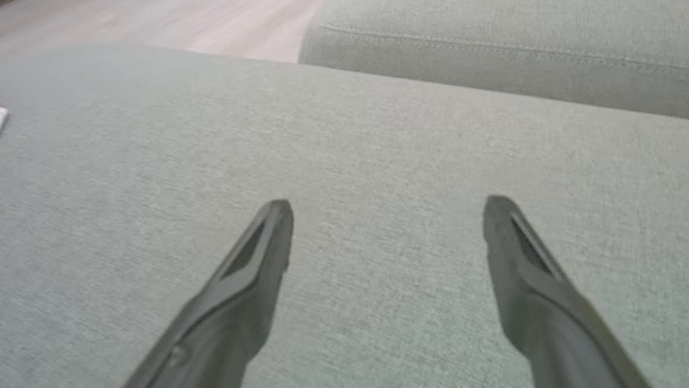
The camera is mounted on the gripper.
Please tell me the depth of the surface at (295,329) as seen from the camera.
0.195 meters

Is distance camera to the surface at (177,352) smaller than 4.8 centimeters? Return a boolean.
false

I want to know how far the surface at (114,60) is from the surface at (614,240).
0.452 meters

